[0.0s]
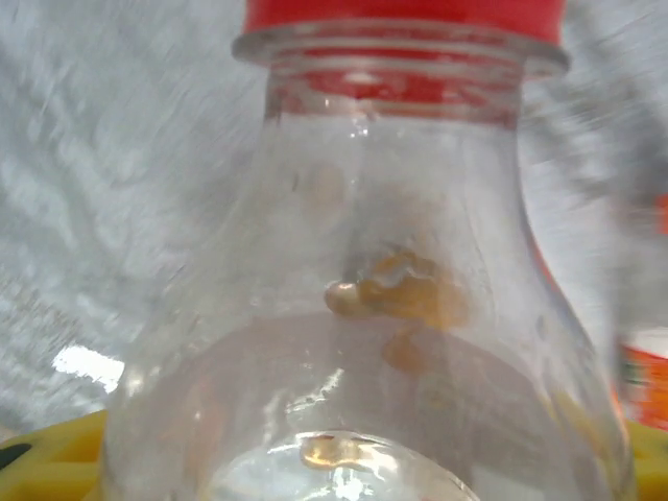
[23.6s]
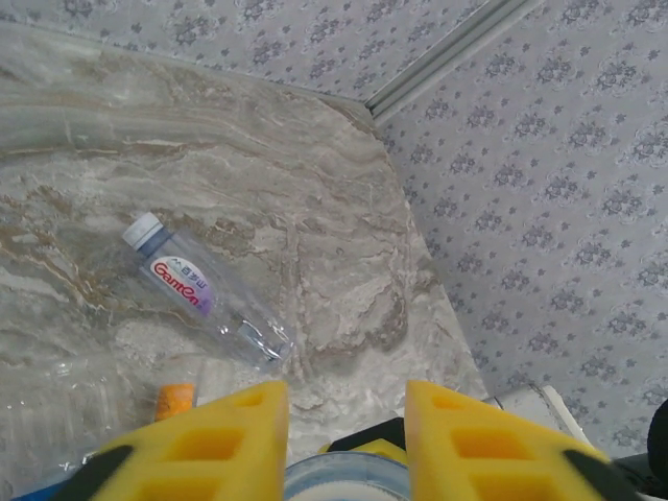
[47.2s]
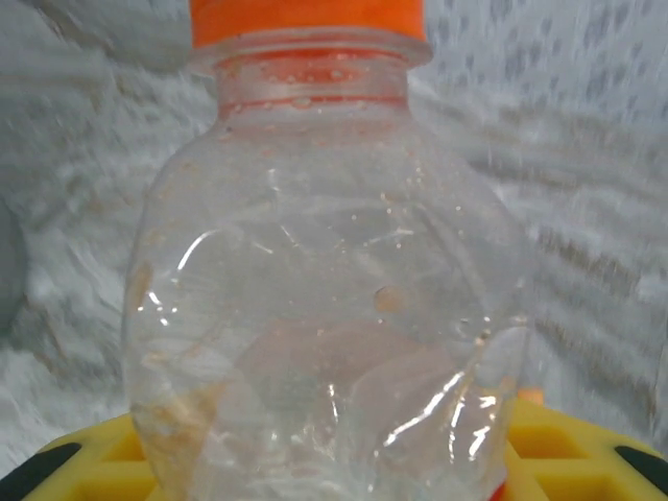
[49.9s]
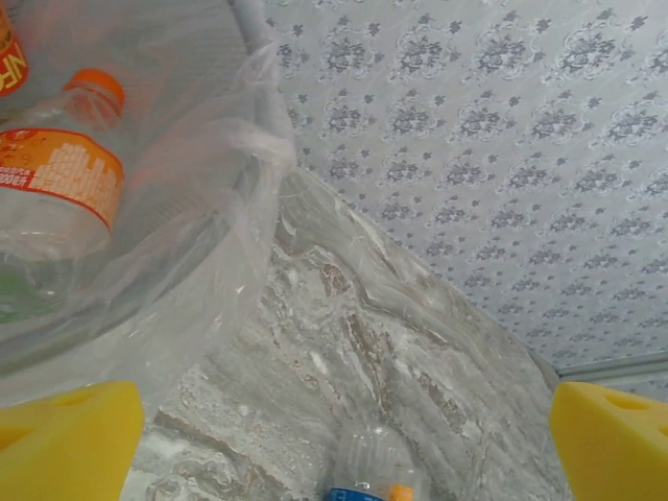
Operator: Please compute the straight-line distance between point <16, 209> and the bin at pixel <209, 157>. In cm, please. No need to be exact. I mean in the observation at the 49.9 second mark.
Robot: The distance is about 9 cm.
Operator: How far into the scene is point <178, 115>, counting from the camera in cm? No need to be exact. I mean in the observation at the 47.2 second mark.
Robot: I'd estimate 40 cm.
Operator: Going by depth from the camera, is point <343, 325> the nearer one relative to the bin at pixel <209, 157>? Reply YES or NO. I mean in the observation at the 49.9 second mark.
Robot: NO
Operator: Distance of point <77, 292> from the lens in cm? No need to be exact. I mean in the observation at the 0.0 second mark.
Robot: It's 14 cm away.
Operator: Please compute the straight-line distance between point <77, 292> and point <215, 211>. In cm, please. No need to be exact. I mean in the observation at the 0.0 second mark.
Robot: Estimated: 5 cm.
